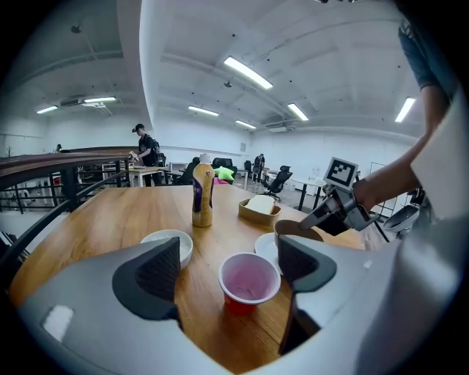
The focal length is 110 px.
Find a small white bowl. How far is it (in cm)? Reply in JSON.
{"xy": [185, 247], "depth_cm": 18.9}
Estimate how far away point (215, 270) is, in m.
0.184
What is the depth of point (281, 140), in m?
5.283
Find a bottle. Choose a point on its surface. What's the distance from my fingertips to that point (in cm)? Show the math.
Where the fingertips would meet: at (239, 236), depth ≈ 11.0 cm
Bottle: at (204, 195), depth ≈ 29.9 cm
Ahead = object depth − fingertip depth = 29.9 − 11.0 = 18.9 cm
Right of the fingertips ≈ -8.5 cm
Down from the fingertips ≈ -2.4 cm
Distance = √(ahead² + right² + down²) = √(18.9² + (-8.5)² + (-2.4)²) = 20.9 cm
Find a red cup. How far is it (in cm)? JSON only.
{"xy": [249, 282], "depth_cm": 13.4}
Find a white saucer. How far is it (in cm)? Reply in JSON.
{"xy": [264, 249], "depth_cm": 24.1}
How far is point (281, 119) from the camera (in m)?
4.542
